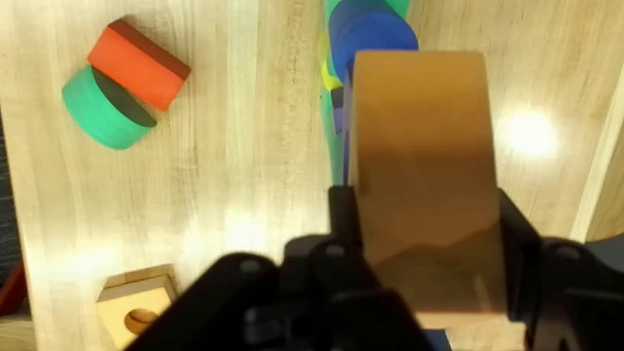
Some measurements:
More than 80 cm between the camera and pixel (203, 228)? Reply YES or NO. NO.
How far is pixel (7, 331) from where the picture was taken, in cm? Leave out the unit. 99.5
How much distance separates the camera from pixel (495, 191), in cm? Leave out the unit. 15.2
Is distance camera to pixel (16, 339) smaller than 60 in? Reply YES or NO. YES.
